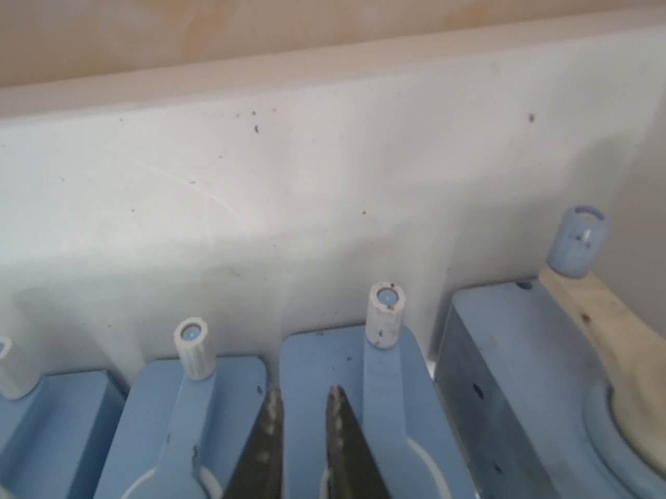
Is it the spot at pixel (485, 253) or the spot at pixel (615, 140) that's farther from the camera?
Probably the spot at pixel (485, 253).
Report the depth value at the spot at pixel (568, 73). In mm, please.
It's roughly 95 mm from the lens.
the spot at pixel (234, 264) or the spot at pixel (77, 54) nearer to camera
The spot at pixel (77, 54) is closer.
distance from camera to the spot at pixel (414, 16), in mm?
Around 80 mm.
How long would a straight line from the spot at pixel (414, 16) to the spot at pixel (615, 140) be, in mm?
approx 76 mm
